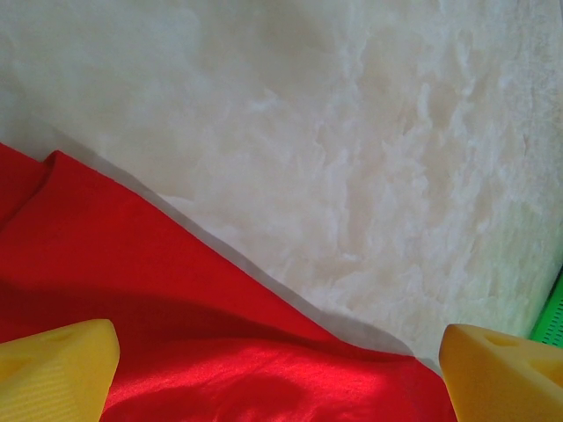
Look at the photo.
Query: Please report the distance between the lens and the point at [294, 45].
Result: About 17.0 cm from the camera.
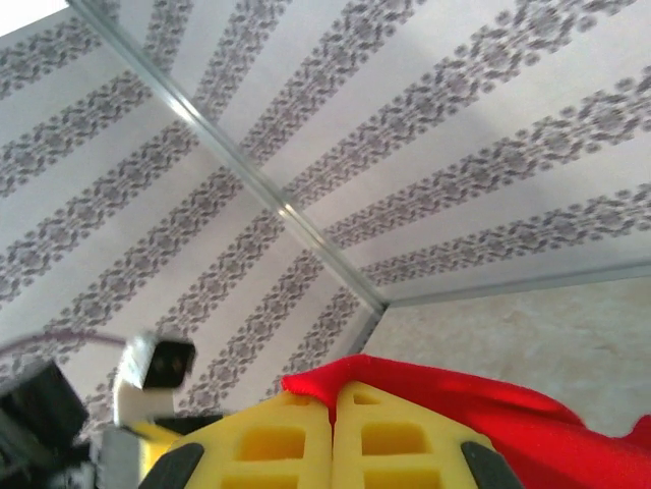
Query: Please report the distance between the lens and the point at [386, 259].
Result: About 89.2 cm from the camera.
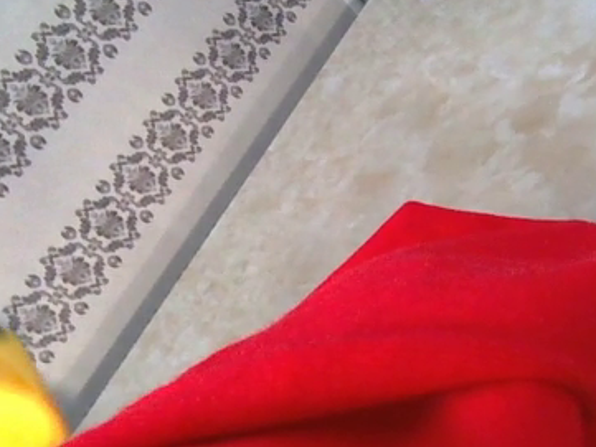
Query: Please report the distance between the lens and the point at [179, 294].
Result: About 67.0 cm from the camera.
